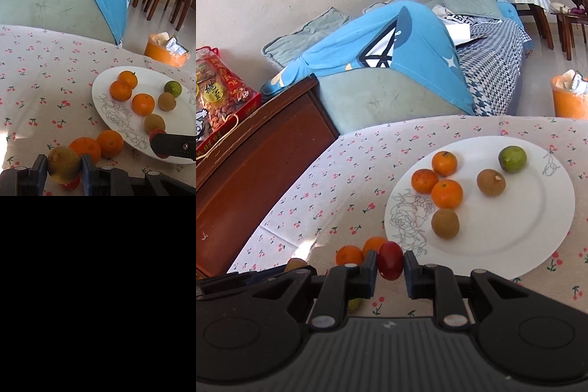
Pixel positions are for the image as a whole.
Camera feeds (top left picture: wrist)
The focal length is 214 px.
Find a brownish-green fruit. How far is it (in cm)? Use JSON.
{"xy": [64, 164], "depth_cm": 13.6}
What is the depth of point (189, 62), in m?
1.379
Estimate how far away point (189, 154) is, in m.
0.139
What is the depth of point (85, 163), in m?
0.124
